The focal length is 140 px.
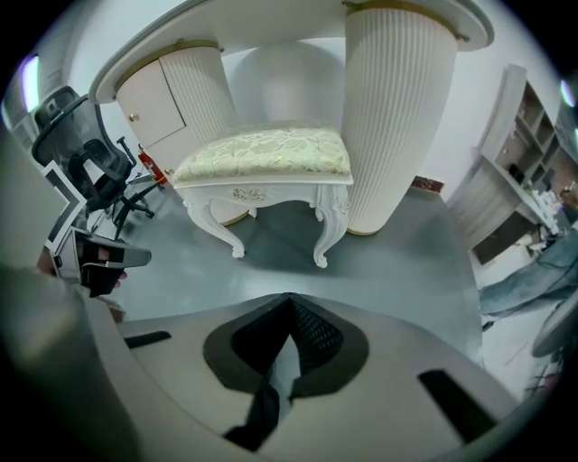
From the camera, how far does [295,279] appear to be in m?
0.477

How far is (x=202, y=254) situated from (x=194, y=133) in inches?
19.68

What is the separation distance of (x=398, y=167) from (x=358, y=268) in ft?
1.205

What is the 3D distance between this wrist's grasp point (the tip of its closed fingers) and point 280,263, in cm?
42.1

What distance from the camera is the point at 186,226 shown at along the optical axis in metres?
0.680

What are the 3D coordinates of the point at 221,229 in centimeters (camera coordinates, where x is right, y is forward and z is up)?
(-21.1, 39.2, -0.5)

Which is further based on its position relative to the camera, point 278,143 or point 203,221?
point 203,221

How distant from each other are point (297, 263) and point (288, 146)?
0.416 metres

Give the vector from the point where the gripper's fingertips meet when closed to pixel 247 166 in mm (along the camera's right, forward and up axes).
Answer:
(-58, 83, 146)

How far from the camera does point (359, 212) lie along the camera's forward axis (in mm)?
468

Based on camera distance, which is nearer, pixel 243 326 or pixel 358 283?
pixel 243 326

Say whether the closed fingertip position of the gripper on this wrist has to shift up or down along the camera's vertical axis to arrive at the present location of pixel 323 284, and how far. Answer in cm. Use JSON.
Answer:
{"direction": "down", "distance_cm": 14.9}

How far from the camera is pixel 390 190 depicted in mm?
363

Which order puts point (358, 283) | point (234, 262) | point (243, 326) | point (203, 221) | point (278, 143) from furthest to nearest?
point (234, 262) > point (358, 283) > point (203, 221) > point (278, 143) > point (243, 326)

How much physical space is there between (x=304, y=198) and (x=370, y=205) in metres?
0.318

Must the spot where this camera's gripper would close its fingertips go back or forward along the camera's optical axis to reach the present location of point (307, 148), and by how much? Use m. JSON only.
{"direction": "forward", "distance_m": 0.076}

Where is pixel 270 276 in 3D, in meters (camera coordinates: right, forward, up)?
(-0.075, 0.491, -0.183)

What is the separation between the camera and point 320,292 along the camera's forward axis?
0.441m

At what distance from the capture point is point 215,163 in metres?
0.195

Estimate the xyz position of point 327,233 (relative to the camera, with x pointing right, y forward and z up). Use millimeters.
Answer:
(80, 287, -12)

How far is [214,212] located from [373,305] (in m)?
0.736

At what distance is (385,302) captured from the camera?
38.7 cm

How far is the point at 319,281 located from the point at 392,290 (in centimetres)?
27.9

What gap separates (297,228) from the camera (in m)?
0.601

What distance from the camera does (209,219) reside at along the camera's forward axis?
33.3 centimetres

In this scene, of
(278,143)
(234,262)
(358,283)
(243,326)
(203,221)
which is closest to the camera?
(243,326)

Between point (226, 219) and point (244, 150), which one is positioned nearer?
point (244, 150)
